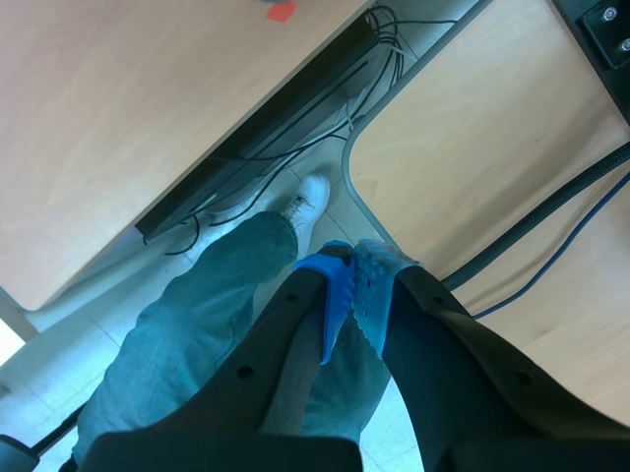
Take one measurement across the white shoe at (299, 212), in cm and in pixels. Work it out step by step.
Real span ~ 9.3 cm
Endpoints: (286, 207), (316, 220)
Span in the image = sqrt((316 - 286)**2 + (220 - 207)**2) = 33 px
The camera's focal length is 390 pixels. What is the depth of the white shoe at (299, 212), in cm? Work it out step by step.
Distance from the camera = focal length * real span / span in the image = 390 * 9.3 / 33 = 109.9 cm
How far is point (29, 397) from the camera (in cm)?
149.0
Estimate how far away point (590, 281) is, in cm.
39.5
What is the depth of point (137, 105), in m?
0.417
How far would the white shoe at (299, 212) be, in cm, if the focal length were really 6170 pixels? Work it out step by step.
Distance from the camera = focal length * real span / span in the image = 6170 * 9.3 / 33 = 1738.8 cm
